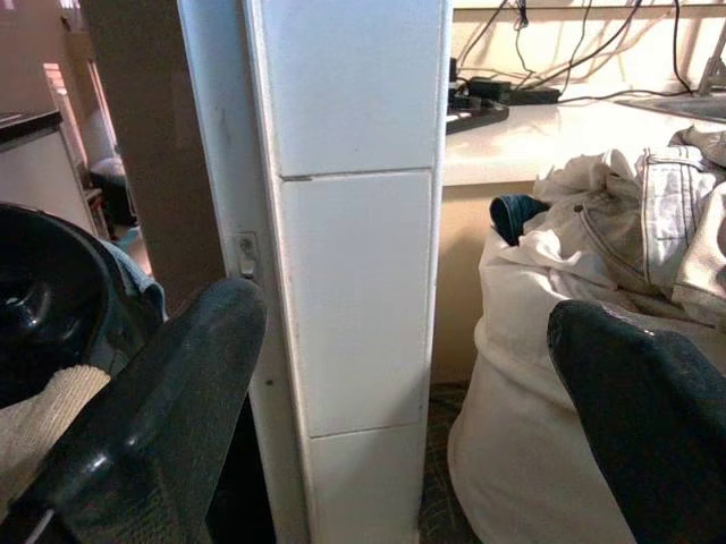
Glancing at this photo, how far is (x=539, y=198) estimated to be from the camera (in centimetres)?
50.9

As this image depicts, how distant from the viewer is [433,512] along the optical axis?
51.4 cm

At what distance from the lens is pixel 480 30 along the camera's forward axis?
0.952 metres

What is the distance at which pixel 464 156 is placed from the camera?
1.962ft

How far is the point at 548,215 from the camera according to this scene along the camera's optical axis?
18.54 inches

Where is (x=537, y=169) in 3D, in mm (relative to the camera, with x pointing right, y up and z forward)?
(225, 139, 600)

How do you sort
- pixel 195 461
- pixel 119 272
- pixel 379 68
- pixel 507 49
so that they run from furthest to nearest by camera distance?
pixel 507 49 > pixel 379 68 > pixel 119 272 > pixel 195 461

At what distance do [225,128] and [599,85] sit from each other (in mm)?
1027

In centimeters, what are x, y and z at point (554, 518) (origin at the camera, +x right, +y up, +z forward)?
(15.7, -20.3, 38.1)

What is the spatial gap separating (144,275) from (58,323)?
0.213ft

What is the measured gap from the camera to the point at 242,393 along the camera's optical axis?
0.090 meters

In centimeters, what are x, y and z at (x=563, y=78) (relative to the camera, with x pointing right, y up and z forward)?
(44.1, 43.9, 101.4)

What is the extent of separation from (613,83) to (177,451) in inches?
48.55

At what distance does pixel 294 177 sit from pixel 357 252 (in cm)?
7.7

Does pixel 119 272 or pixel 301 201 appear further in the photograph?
pixel 301 201

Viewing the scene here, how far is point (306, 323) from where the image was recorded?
0.384 meters

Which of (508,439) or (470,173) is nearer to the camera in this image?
(508,439)

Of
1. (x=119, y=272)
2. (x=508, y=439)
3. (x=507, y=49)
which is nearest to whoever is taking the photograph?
(x=119, y=272)

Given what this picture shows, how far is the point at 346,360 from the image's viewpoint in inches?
16.16

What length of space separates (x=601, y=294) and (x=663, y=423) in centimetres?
33.4

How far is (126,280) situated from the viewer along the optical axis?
0.252 metres

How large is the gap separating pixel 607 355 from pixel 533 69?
1.086 m

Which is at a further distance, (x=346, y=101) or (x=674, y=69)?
(x=674, y=69)
